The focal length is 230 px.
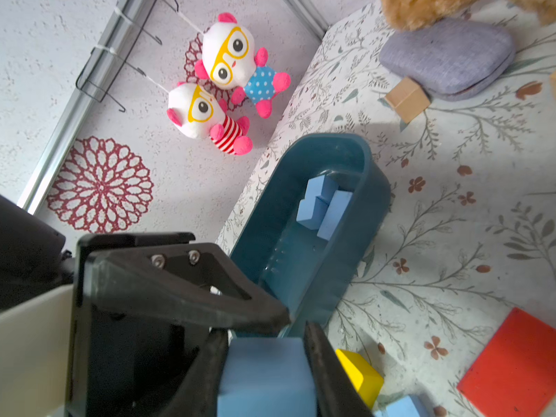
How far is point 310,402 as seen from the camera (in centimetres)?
6.7

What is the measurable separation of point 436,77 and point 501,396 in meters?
0.24

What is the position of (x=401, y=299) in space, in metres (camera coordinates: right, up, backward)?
(0.108, -0.075, -0.213)

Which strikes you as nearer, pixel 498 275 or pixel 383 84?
pixel 498 275

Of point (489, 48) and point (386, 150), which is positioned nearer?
point (489, 48)

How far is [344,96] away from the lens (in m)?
0.40

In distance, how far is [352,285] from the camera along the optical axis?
0.25 metres

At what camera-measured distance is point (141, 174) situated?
54.1 centimetres

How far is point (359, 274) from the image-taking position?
25.3 centimetres

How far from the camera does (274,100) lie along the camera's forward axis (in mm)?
594

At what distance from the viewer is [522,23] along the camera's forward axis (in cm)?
22.8

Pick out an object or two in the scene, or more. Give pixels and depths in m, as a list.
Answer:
- dark teal tray [368, 166]: 0.213 m
- light blue building block [266, 379]: 0.070 m

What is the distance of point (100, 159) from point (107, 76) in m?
0.16

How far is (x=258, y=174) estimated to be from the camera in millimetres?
552

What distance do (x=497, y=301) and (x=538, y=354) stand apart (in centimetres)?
3.6

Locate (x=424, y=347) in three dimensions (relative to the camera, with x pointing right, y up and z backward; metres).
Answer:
(0.113, -0.100, -0.188)

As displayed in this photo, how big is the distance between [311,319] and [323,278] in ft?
0.14
